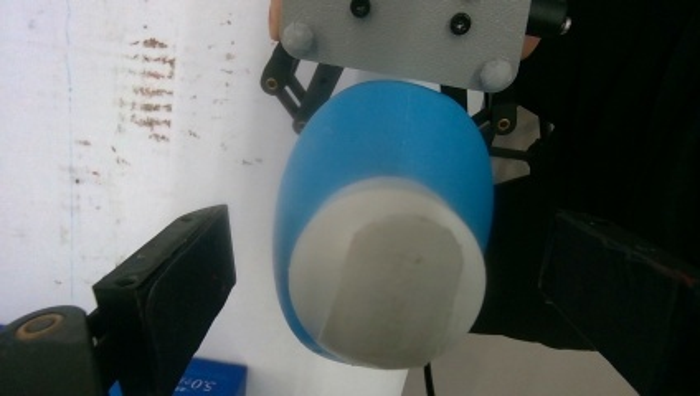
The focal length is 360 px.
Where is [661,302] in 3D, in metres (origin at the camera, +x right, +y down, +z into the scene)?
(0.055, 0.018, 0.063)

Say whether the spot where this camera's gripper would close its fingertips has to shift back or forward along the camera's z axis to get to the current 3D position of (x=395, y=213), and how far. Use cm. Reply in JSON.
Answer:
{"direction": "back", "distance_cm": 3.2}

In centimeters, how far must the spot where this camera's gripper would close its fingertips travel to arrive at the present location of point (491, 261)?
37.4

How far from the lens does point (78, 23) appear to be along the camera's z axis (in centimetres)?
24.7

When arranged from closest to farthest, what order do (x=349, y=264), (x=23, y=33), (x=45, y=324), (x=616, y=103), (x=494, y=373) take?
(x=45, y=324), (x=349, y=264), (x=23, y=33), (x=616, y=103), (x=494, y=373)

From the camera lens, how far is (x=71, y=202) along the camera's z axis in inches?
10.90

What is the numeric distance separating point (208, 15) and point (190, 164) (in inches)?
4.14

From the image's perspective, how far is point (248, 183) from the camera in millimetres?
273

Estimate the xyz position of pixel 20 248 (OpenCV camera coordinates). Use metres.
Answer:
(-0.266, 0.040, 0.287)

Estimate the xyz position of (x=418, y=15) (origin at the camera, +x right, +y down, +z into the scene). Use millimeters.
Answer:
(21, -56, 109)

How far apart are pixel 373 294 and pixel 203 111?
226 mm

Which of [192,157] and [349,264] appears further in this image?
[192,157]

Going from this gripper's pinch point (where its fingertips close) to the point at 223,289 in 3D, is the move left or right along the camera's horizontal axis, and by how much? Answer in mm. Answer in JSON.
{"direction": "left", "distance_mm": 43}

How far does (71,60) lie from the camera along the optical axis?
252mm

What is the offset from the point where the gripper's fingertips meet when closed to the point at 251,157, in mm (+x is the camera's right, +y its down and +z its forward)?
(-83, -38, 154)

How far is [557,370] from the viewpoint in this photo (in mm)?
1197

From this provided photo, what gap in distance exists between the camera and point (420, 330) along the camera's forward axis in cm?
8.6

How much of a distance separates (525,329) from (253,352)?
32.6 centimetres

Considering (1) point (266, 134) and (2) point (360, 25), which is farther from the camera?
(1) point (266, 134)

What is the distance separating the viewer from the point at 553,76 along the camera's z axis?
39.7 centimetres

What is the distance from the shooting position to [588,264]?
0.080 metres

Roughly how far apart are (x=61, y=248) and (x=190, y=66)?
183 millimetres

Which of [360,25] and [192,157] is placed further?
[192,157]

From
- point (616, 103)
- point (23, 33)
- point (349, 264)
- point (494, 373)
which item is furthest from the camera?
point (494, 373)

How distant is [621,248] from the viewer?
0.071 m

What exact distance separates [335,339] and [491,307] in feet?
1.354

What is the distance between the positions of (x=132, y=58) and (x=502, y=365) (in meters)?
1.307
